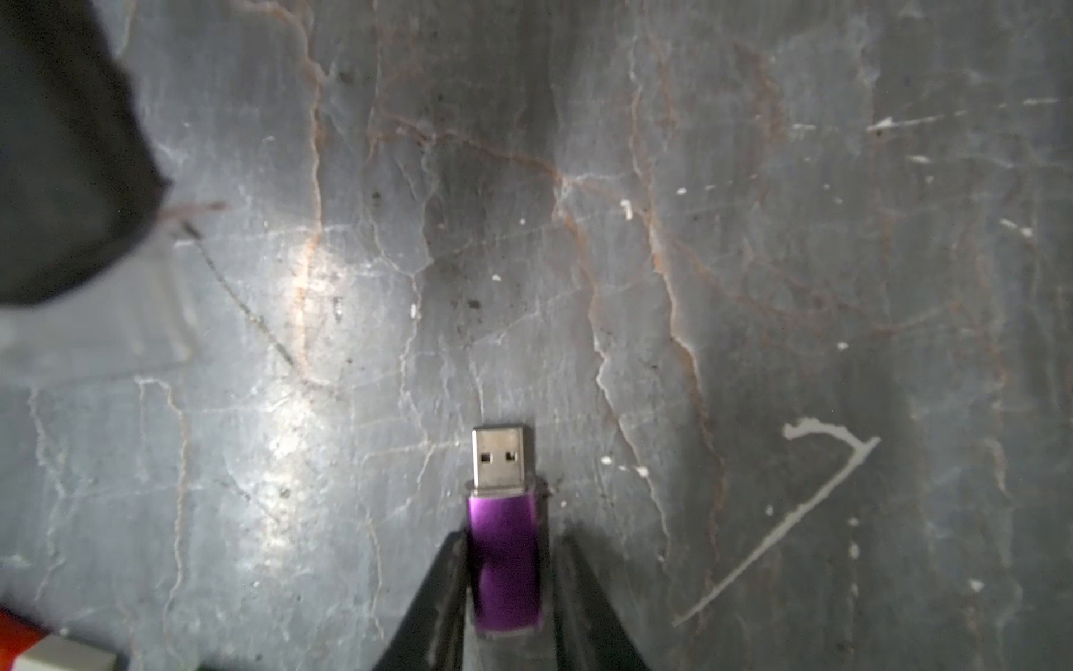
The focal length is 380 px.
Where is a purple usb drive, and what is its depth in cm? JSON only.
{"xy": [506, 558], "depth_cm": 9.1}
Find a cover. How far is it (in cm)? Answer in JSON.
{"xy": [162, 291], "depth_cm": 9.3}
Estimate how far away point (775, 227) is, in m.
0.096
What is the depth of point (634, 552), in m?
0.098
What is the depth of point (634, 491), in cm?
9.7
